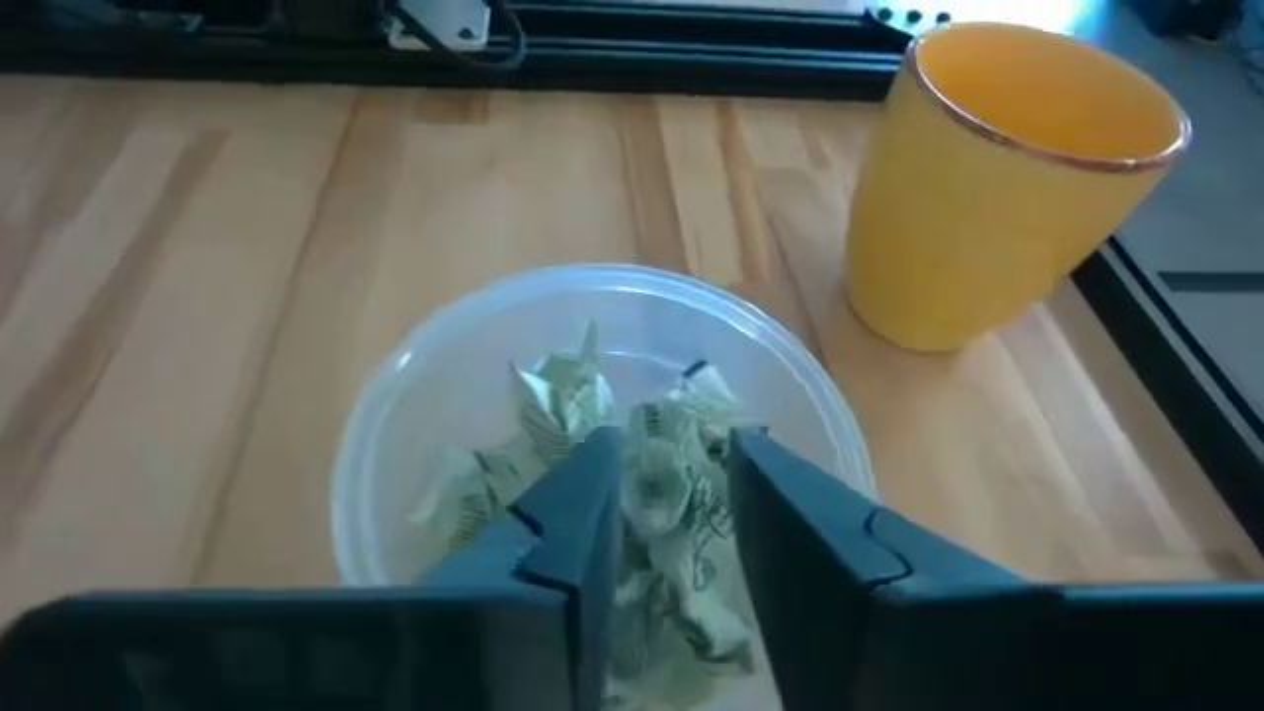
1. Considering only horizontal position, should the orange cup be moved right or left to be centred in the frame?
left
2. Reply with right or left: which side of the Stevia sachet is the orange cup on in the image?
right
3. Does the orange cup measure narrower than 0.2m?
yes
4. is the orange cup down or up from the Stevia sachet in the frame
up
